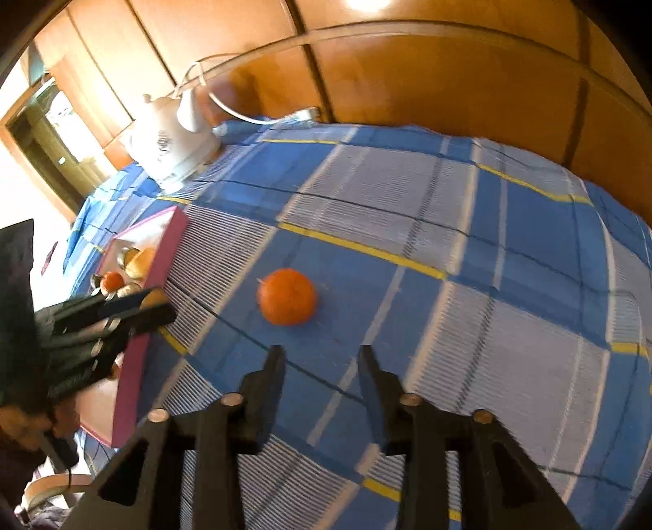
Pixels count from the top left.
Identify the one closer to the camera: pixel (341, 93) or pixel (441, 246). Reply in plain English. The closer one is pixel (441, 246).
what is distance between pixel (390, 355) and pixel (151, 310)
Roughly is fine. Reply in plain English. Best guess: 7 in.
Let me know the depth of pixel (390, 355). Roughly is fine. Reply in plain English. It's roughly 6 in from the lens.
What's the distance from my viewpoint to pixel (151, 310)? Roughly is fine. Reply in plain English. That's 6 in.
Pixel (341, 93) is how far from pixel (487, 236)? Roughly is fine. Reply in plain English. Approximately 12 in.
